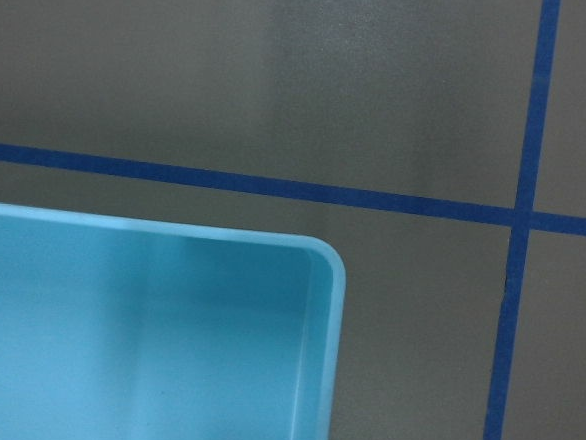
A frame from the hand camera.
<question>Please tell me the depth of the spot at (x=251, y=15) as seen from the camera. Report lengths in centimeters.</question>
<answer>26.7</answer>
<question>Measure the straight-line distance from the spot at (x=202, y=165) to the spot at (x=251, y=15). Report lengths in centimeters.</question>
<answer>9.2</answer>
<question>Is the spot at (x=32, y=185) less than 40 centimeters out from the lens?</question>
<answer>Yes</answer>
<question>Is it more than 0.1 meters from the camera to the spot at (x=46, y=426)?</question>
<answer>Yes</answer>
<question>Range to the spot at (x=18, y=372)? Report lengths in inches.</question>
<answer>10.8</answer>
